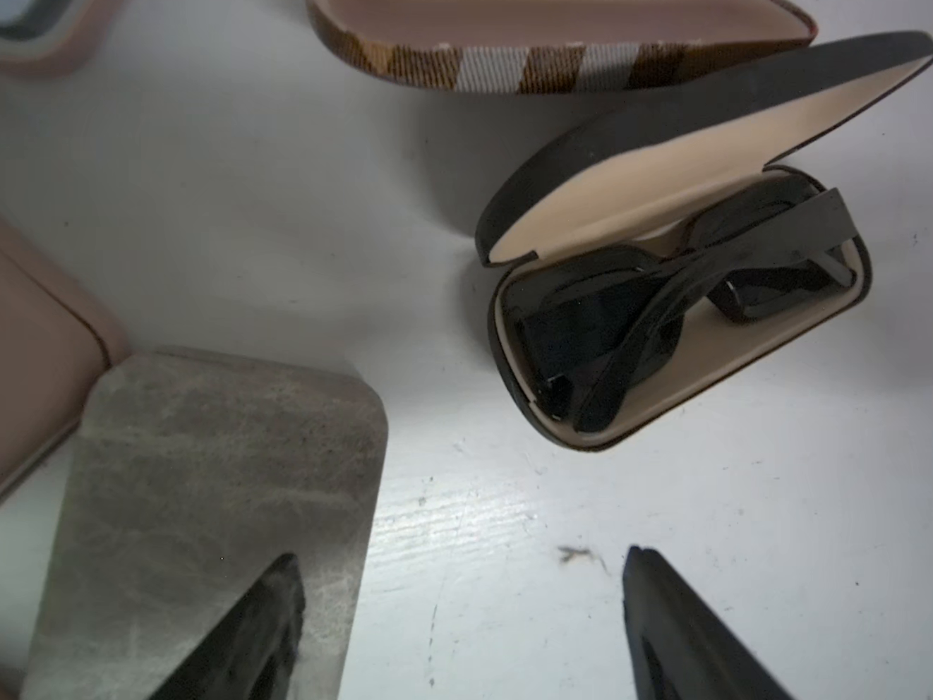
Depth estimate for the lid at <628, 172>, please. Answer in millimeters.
around 121 millimeters
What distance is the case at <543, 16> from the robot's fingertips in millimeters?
around 127 millimeters
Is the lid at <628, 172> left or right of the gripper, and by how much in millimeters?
40 millimeters to the right
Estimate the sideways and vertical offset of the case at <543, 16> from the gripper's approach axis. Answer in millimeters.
19 millimeters to the right and 95 millimeters up
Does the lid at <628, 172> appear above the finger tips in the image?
yes
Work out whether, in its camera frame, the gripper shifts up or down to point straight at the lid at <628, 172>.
up
